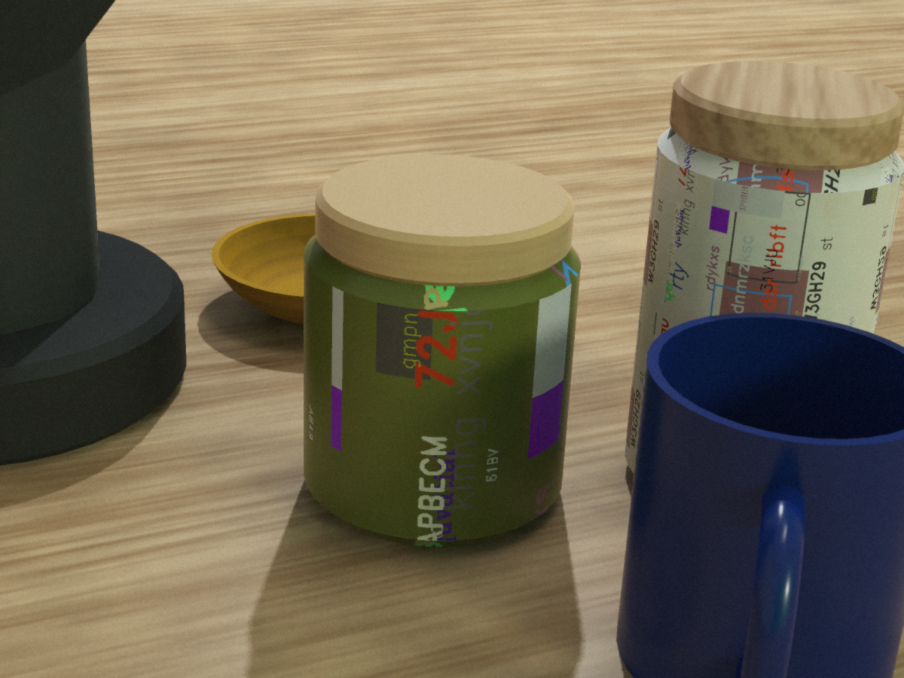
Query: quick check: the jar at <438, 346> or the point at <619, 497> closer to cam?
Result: The jar at <438, 346>
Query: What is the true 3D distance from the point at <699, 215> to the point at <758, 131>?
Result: 3.1 cm
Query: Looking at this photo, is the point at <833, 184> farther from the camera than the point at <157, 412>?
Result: No
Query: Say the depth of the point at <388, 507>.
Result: 43.7 cm
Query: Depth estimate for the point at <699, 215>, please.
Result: 42.8 cm
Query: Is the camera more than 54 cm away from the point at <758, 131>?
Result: No
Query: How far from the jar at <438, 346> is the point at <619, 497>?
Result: 10.1 cm
